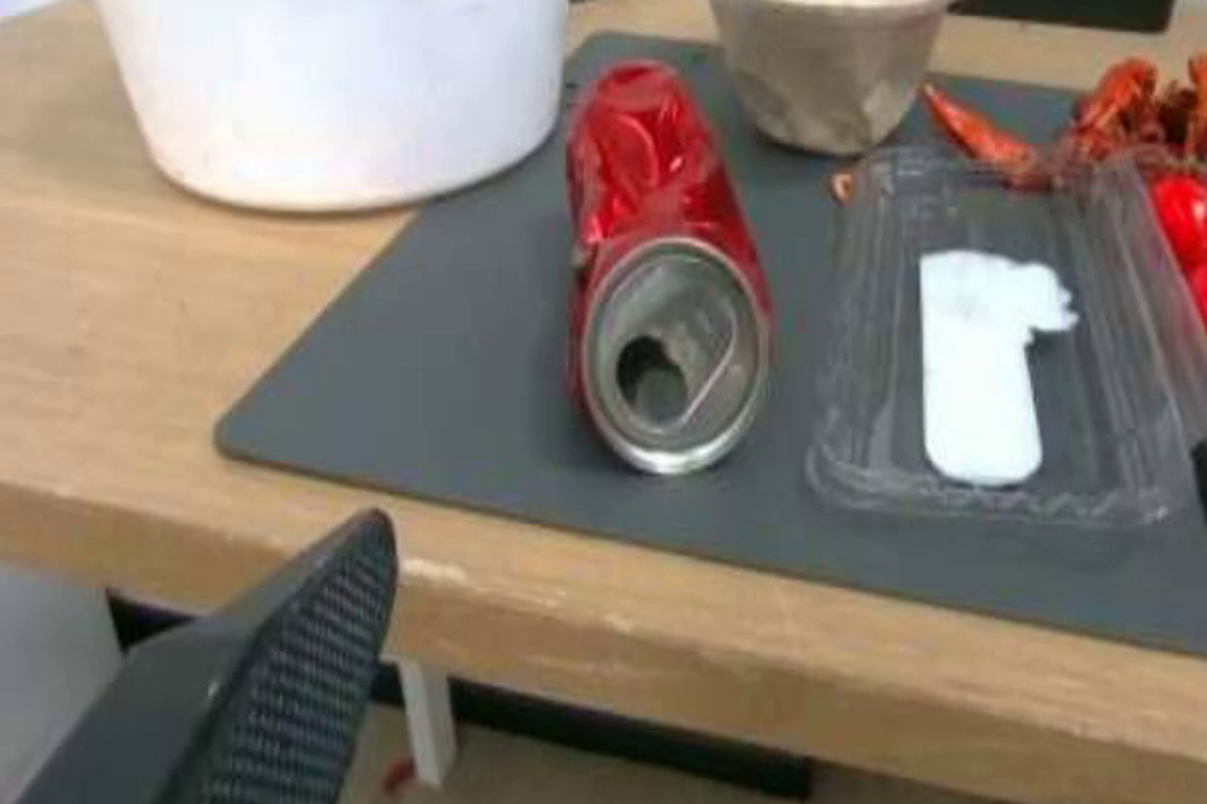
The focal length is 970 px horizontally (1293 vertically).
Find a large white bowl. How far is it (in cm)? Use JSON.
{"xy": [334, 12], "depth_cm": 36.1}
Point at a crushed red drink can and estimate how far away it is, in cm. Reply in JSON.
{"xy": [671, 326], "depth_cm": 27.2}
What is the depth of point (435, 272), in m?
0.374
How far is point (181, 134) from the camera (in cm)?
39.5
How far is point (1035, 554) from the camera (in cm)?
26.1
